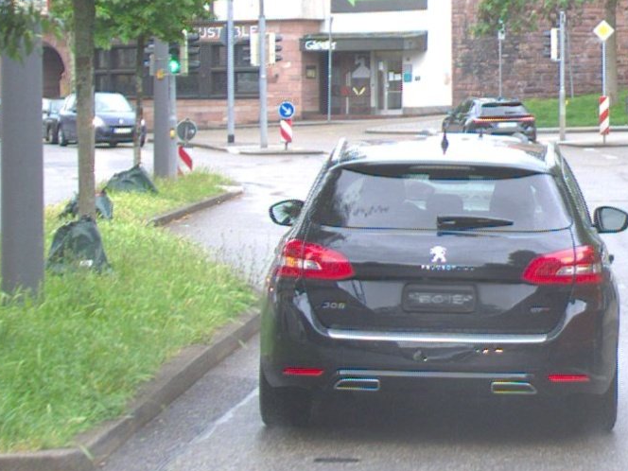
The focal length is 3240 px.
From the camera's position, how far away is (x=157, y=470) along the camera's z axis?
14.3 m

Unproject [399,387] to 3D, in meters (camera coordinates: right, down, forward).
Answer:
(0.39, 0.68, 14.72)

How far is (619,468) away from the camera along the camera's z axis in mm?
14669

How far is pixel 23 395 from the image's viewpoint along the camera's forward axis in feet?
49.4

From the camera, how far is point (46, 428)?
14.0m

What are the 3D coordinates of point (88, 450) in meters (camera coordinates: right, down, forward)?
(-0.98, 0.93, 14.13)

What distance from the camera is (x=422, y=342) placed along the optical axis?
14847 millimetres

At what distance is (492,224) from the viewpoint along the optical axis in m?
15.0

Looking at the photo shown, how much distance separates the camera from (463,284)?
48.3 feet

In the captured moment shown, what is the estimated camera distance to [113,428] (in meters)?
14.9

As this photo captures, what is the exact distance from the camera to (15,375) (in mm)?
16302

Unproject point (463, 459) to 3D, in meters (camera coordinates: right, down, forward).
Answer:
(0.69, 1.02, 14.85)
